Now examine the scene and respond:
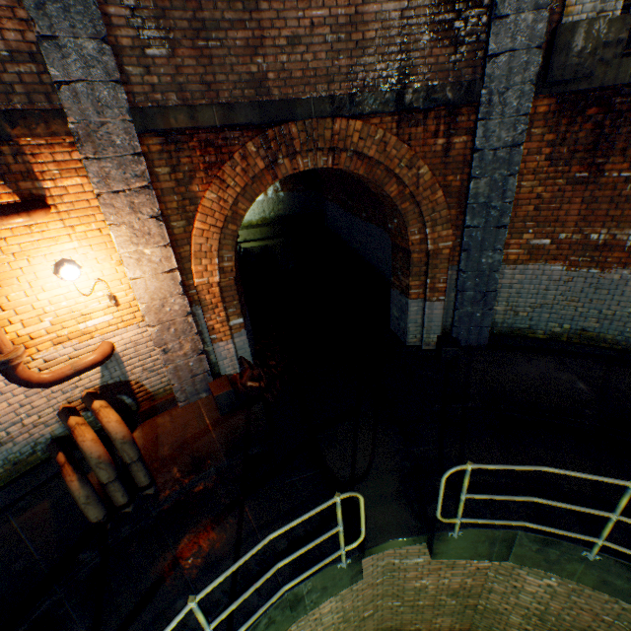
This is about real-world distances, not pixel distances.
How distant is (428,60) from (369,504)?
6458 mm

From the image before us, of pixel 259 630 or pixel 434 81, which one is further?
pixel 434 81

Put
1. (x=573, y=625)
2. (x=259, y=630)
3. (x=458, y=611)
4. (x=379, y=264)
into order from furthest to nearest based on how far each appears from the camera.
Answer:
(x=379, y=264)
(x=458, y=611)
(x=573, y=625)
(x=259, y=630)

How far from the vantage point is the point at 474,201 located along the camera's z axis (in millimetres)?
5113

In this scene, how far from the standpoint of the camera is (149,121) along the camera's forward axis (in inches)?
159

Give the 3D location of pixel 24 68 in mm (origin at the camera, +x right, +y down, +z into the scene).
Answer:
(-3126, -2650, 3385)

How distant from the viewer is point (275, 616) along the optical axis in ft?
11.4

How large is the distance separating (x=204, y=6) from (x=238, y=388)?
5640 mm

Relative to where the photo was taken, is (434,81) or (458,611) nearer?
(434,81)

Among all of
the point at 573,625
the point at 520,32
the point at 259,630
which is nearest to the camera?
the point at 259,630

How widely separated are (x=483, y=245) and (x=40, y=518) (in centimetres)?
770

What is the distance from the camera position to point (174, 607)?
3445mm

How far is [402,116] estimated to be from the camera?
4.84 meters

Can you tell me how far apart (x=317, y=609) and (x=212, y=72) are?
764cm

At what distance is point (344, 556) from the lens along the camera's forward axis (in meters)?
3.62

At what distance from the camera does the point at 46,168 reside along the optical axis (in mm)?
3736

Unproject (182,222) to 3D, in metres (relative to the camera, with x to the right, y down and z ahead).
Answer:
(-1.99, -1.40, 4.74)

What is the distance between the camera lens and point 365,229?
10273 mm

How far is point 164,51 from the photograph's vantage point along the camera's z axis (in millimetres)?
3924

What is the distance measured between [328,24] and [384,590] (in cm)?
854

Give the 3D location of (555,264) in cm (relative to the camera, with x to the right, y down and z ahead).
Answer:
(410, -87, 539)

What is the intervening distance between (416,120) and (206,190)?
11.1 feet

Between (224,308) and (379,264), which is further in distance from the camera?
(379,264)
